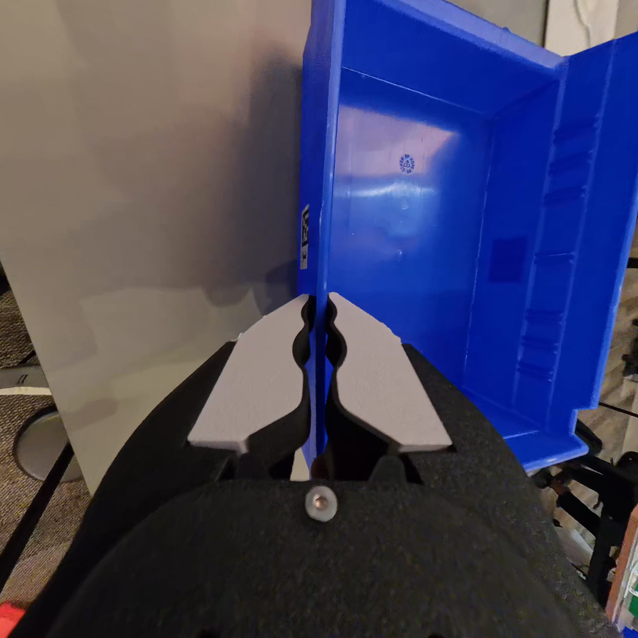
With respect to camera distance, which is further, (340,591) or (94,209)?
(94,209)

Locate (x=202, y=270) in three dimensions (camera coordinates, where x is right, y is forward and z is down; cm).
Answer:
(-8.1, 18.6, -3.4)

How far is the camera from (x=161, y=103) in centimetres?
15.9

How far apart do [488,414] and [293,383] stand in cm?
23.2

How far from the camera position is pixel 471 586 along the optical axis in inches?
1.59

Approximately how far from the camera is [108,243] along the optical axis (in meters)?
0.160

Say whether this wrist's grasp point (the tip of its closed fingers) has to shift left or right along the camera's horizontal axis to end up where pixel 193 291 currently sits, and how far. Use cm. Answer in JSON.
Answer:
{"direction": "left", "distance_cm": 8.8}

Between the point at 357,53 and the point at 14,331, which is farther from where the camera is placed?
the point at 14,331

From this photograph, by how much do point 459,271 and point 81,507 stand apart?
1.203 meters

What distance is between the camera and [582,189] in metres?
0.192

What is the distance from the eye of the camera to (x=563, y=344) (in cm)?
20.3

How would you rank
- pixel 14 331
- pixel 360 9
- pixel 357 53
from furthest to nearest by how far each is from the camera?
pixel 14 331
pixel 357 53
pixel 360 9

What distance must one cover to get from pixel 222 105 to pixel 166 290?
126mm

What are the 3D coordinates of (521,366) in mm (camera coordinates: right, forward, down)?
(173, 229, 41)

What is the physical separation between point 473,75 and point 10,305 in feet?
3.304

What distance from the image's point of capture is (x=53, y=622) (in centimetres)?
3.9

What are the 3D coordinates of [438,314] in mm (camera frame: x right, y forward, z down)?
(113, 254, -5)

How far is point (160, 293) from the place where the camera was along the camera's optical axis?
17.7 cm

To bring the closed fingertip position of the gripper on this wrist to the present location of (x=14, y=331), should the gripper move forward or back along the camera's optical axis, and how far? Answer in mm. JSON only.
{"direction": "forward", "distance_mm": 533}

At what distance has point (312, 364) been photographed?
13.7cm

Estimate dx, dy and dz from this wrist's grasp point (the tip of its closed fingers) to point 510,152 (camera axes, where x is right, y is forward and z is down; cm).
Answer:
(16.6, 9.0, -13.5)

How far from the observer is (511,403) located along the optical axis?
0.775ft

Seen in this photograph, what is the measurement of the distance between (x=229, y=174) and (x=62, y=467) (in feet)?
2.845

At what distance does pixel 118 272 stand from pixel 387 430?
181mm

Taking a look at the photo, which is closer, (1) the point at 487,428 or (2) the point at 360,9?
(1) the point at 487,428

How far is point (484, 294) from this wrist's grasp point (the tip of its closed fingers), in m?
0.195

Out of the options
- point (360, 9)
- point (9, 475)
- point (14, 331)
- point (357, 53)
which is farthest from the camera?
point (9, 475)
